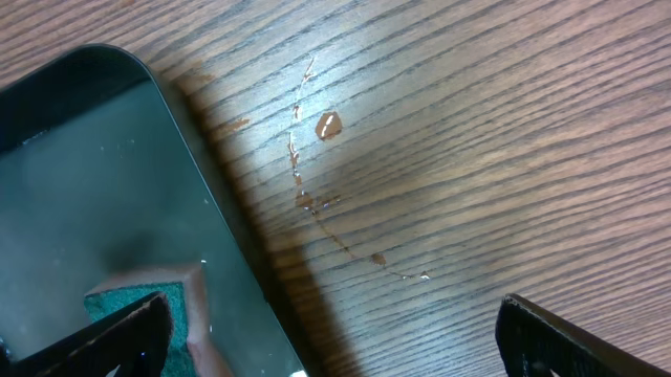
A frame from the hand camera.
Prompt: Please say if the black tray at pixel (117, 200) is on the left or right of the tool. Tell me briefly.
Response: Pretty sure it's left.

Prompt: Say the move that gets the fingers lined up with the sponge at pixel (194, 360). Tell me briefly.
Response: Translate 78 mm to the left and 97 mm down.

Prompt: Project the fingertip-to-black tray at pixel (117, 200) vector onto the approach axis: how long is it? Tell me briefly.
Response: Around 95 mm to go.

Prompt: How far in the gripper's pointing direction does the sponge at pixel (194, 360) lie beyond the fingertips? Tell me briefly.
Response: Estimated 60 mm.

